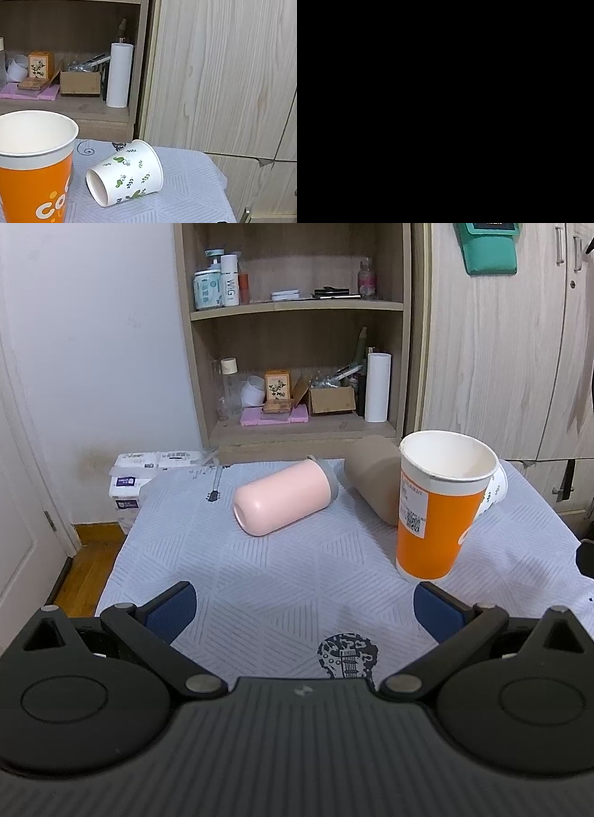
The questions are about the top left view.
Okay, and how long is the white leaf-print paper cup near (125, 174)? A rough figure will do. approximately 10 centimetres
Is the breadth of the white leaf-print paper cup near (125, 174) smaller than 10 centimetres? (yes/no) yes
